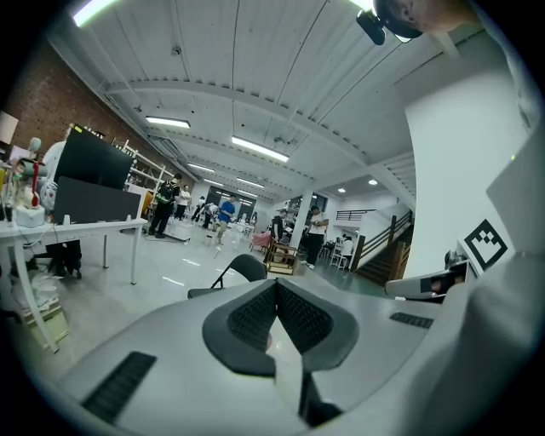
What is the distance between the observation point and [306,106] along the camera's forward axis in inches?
60.86

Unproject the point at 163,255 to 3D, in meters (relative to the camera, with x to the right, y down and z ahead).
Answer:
(-2.032, 0.714, 1.879)

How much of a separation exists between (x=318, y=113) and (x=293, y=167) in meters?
2.07

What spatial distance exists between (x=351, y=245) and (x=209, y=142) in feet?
18.29

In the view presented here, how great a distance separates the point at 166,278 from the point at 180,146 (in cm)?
466.5

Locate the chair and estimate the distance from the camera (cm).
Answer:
(250, 266), 105.4 cm

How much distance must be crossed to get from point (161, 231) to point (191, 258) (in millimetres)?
1208

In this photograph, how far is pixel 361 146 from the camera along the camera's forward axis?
1.92m

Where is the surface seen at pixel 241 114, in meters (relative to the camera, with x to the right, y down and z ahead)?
(-0.637, -1.945, 2.042)

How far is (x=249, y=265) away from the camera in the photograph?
1067mm

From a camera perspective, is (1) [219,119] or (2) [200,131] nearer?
(1) [219,119]

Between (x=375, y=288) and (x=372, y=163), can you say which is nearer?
(x=372, y=163)

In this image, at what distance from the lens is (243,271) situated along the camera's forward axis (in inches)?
41.94

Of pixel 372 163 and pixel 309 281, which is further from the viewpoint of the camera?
pixel 309 281

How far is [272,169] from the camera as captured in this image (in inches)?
147.09

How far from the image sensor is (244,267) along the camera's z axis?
107.6 centimetres

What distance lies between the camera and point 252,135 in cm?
266.5

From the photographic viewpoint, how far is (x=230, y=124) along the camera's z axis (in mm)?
2389
